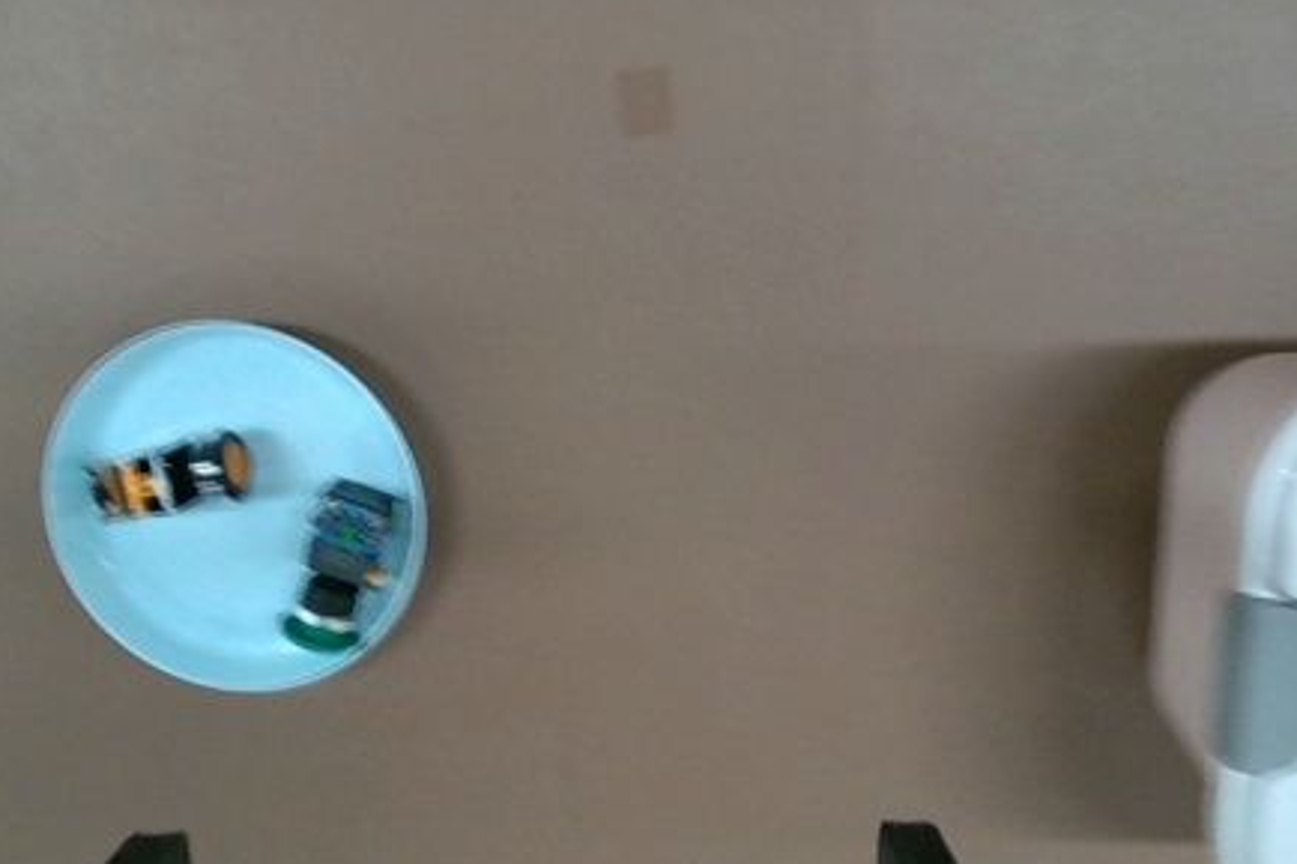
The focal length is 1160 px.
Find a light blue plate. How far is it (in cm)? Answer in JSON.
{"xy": [192, 590], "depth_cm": 58.4}
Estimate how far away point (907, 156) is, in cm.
52.3
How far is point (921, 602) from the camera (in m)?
0.565
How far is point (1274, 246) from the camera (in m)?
0.521
